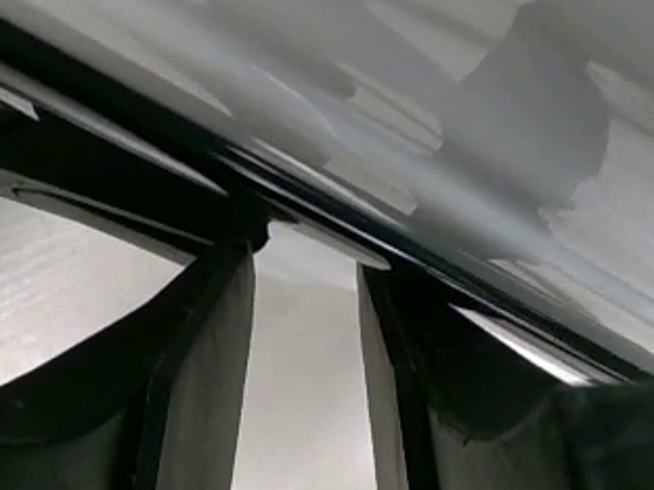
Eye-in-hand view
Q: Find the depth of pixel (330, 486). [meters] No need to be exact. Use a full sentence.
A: Pixel (330, 486) lies at roughly 0.26m from the camera.
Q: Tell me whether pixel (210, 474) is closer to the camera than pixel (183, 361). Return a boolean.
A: false
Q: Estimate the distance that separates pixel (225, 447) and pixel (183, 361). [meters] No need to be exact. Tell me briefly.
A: Straight-line distance, pixel (225, 447) to pixel (183, 361): 0.03m.
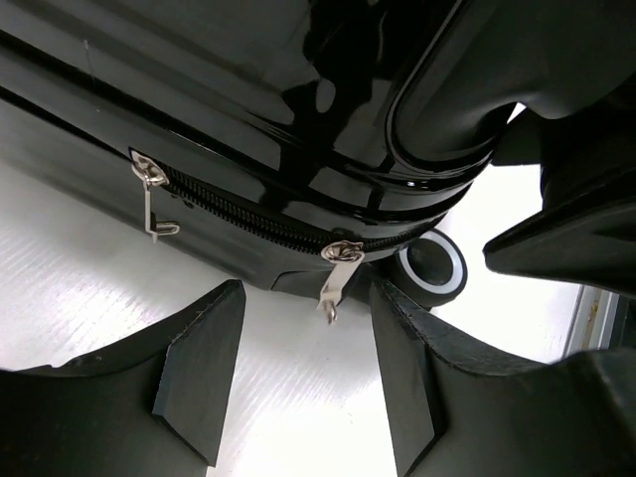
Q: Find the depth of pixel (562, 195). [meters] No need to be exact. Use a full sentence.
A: Pixel (562, 195) lies at roughly 0.13m from the camera.
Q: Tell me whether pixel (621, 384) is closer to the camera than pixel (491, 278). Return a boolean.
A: true
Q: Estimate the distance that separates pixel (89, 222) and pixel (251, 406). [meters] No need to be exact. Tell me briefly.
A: Straight-line distance, pixel (89, 222) to pixel (251, 406): 0.15m.
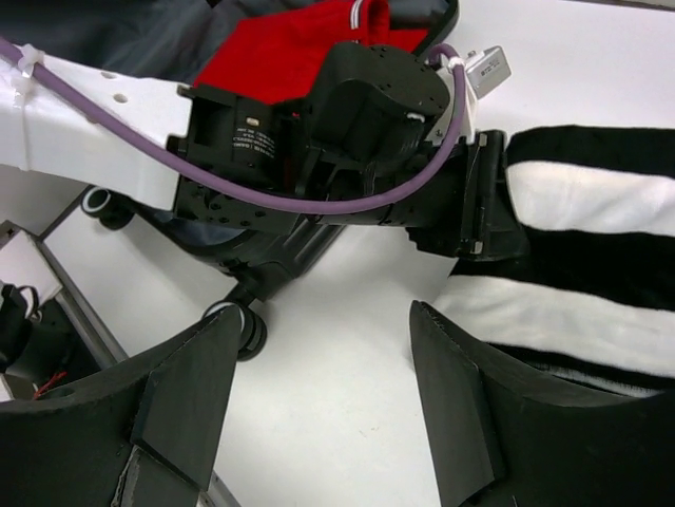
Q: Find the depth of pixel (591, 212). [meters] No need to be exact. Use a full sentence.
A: Pixel (591, 212) lies at roughly 0.34m from the camera.
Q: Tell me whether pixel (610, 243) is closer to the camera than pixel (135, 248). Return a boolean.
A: true
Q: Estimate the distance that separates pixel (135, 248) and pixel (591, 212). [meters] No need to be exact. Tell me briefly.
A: Straight-line distance, pixel (135, 248) to pixel (591, 212): 0.55m.
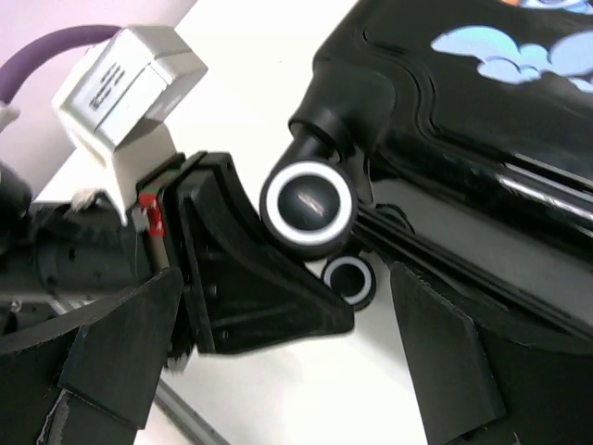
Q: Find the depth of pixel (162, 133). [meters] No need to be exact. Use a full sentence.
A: Pixel (162, 133) lies at roughly 0.17m from the camera.
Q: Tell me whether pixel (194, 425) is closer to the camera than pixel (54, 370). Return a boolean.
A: false
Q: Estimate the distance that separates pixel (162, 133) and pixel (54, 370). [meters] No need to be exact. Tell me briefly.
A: Straight-line distance, pixel (162, 133) to pixel (54, 370): 0.12m.
